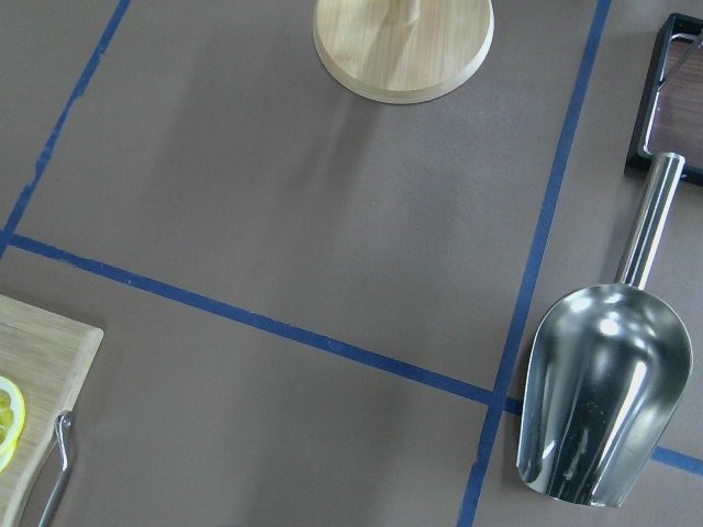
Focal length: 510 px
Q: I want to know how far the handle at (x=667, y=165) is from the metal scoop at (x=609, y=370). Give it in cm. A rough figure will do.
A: Approximately 14 cm.
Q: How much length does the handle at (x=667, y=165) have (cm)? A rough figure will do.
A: Approximately 9 cm.
